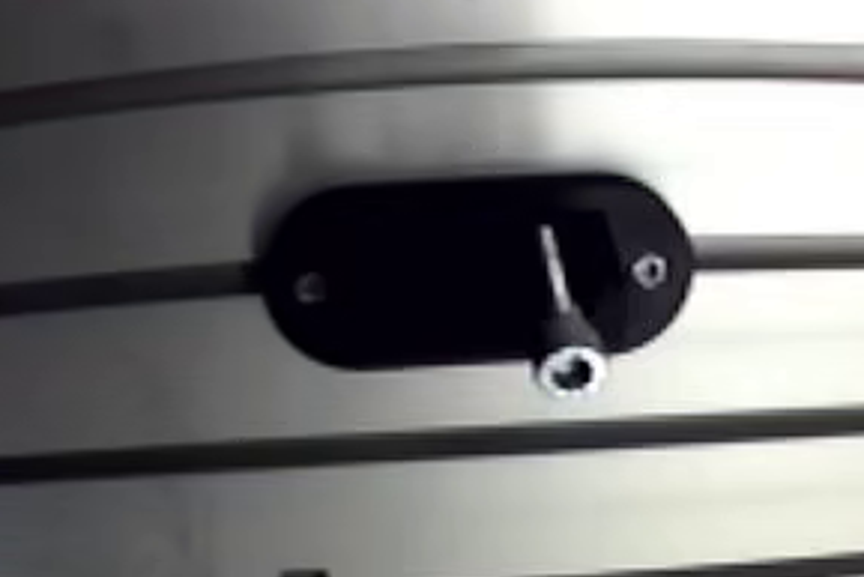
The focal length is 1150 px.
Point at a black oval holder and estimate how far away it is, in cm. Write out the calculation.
Position in the image: (405, 273)
Edge pixels: (258, 283), (691, 264)
Apparent size = sqrt((691 - 258)^2 + (283 - 264)^2) = 433 px
Real size: about 10.5 cm
Depth = focal length * real size / apparent size = 1150 * 10.5 / 433 = 27.9 cm
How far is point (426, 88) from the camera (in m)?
0.26
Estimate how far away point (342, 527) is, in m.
0.32
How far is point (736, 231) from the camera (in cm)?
27.6
